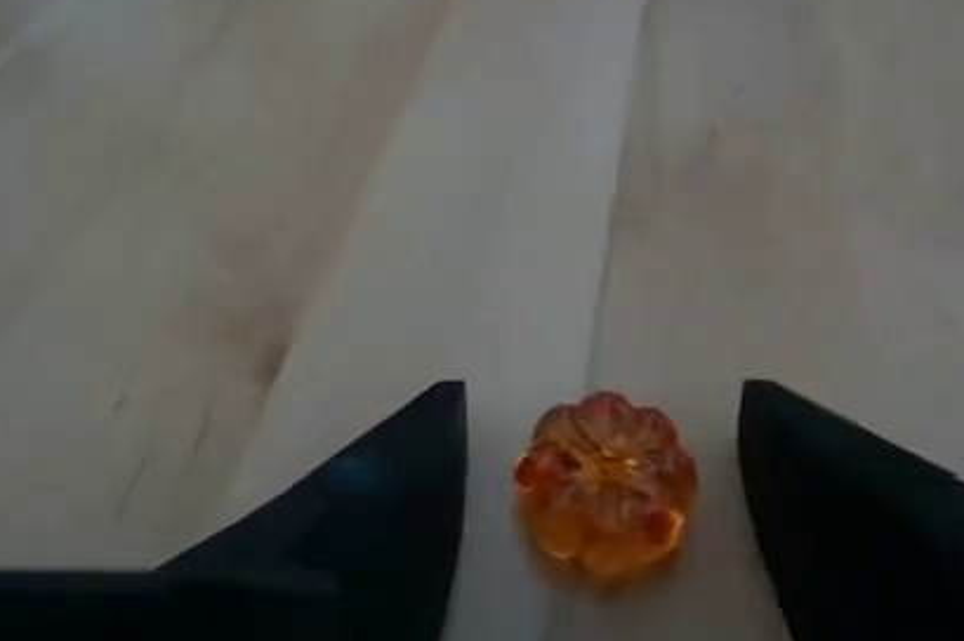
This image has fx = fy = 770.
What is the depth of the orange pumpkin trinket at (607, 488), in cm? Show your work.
Real size: about 2.2 cm
Edge pixels: (526, 448), (686, 528)
Apparent size = sqrt((686 - 526)^2 + (528 - 448)^2) = 179 px
Depth = focal length * real size / apparent size = 770 * 2.2 / 179 = 9.5 cm
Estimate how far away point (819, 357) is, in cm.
11.9
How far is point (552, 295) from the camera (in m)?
0.124
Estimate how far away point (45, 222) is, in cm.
12.8
